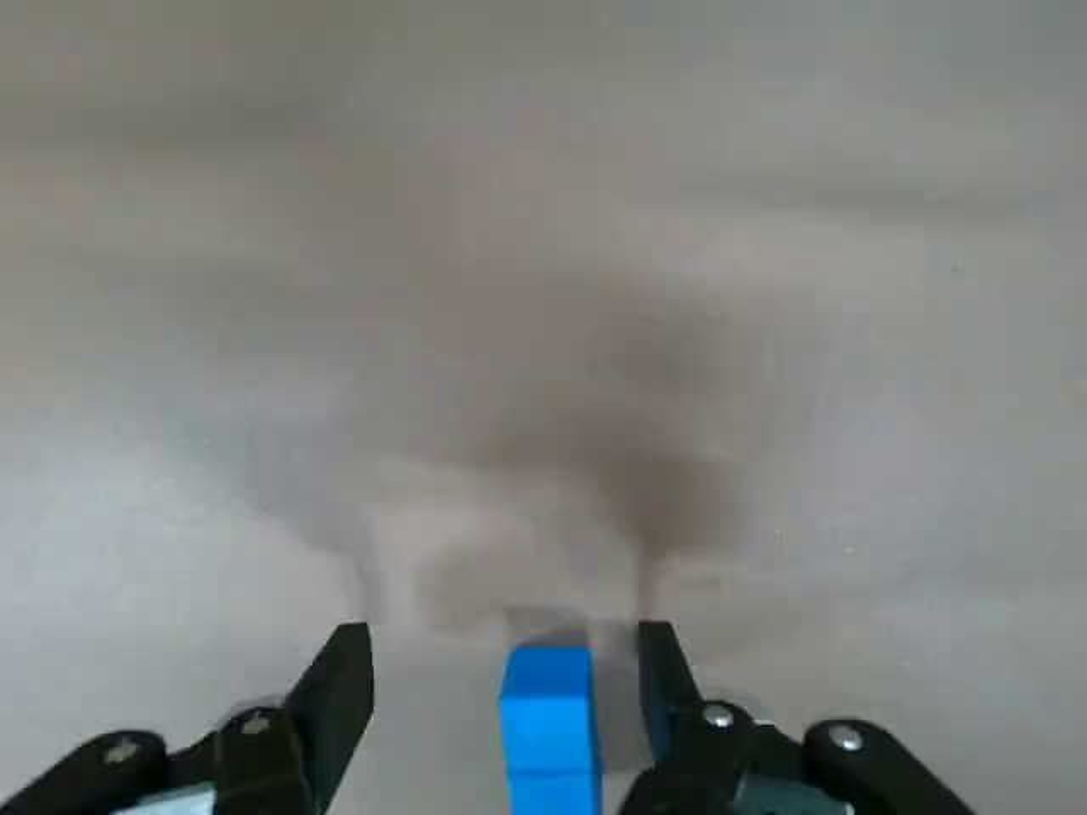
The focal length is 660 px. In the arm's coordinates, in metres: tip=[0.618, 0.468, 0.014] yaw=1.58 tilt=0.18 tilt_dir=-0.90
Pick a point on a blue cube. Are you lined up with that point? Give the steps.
Blue cube: at (549, 703)
Going straight down, the gripper lands at: (509, 640)
Gap right in the image: about 0.012 m
Gap up in the image: about -0.004 m
Image right, in the arm's axes = (cos(yaw), sin(yaw)) = (cos(1.58), sin(1.58)) = (-0.009, 1.000)
Image up, in the arm's axes = (-sin(yaw), cos(yaw)) = (-1.000, -0.009)
Move = gap right * image right + gap up * image up = 0.012 * (-0.009, 1.000) + (-0.004) * (-1.000, -0.009) = (0.004, 0.012) m
New position = tip + move = (0.618, 0.468) + (0.004, 0.012) = (0.622, 0.480) m
Length of the move = sqrt(0.004^2 + 0.012^2) = 0.013 m
Lined up (within 0.02 m)? 0.013 < 0.02, so yes
